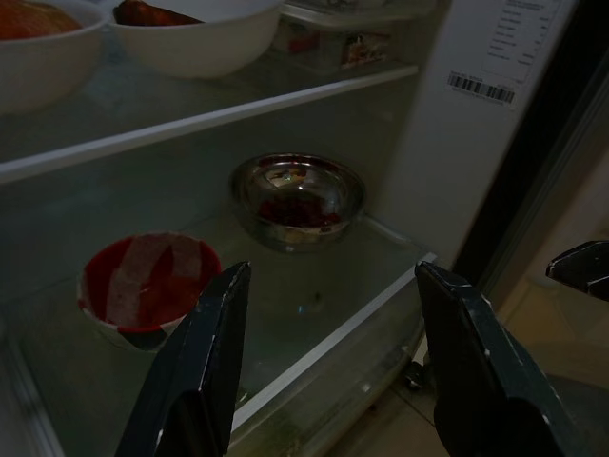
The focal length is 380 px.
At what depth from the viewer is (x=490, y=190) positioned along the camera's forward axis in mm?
460

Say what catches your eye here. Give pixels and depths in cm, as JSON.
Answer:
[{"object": "red-and-white bowl", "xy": [147, 287], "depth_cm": 40.7}]

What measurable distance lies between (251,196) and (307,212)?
8.2 centimetres

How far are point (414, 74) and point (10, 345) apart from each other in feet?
1.761

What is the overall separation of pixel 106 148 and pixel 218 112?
8.9 cm

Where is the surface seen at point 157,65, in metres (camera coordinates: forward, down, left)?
(0.307, -0.133, 0.120)

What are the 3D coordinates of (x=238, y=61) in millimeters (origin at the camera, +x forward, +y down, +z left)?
(326, -144, 57)

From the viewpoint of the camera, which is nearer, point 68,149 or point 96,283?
point 68,149

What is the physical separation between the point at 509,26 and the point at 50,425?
58.6 centimetres

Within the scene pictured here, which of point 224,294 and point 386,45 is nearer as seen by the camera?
point 224,294

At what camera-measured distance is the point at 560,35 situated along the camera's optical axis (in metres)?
0.356

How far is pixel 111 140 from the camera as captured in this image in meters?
0.251

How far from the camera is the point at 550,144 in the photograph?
1.310ft

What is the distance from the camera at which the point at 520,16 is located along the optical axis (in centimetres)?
36.9

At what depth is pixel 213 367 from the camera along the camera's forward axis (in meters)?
0.070

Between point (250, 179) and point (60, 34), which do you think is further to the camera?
point (250, 179)

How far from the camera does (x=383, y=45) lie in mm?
414

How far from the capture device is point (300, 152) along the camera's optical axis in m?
0.577
